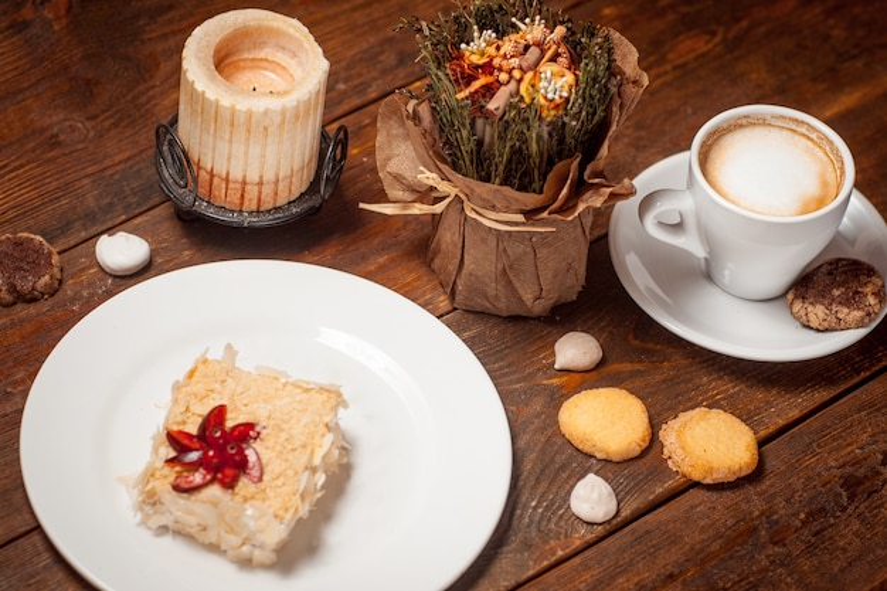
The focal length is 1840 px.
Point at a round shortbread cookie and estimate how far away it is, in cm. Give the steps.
Pixel: (709, 445)
Edges: (659, 435), (757, 455)
Span in the image = sqrt((757 - 659)^2 + (455 - 435)^2) = 100 px
Actual span ≈ 5.0 cm
Distance from the camera = focal length * actual span / span in the image = 1840 * 5.0 / 100 = 92.0 cm
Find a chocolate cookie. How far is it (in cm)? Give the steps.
Pixel: (838, 295)
Edges: (788, 305), (883, 286)
Span in the image = sqrt((883 - 788)^2 + (305 - 286)^2) = 97 px
Actual span ≈ 5.0 cm
Distance from the camera = focal length * actual span / span in the image = 1840 * 5.0 / 97 = 94.8 cm
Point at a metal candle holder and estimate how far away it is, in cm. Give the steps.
Pixel: (207, 210)
Edges: (160, 180), (337, 183)
Span in the image = sqrt((337 - 160)^2 + (183 - 180)^2) = 177 px
Actual span ≈ 9.3 cm
Distance from the camera = focal length * actual span / span in the image = 1840 * 9.3 / 177 = 96.7 cm
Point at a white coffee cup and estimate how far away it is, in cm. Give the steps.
Pixel: (755, 199)
Edges: (687, 250), (835, 133)
Span in the image = sqrt((835 - 687)^2 + (250 - 133)^2) = 189 px
Actual span ≈ 9.5 cm
Distance from the camera = focal length * actual span / span in the image = 1840 * 9.5 / 189 = 92.5 cm
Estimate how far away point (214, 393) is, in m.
0.884
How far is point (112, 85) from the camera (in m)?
1.039
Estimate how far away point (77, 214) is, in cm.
98.9
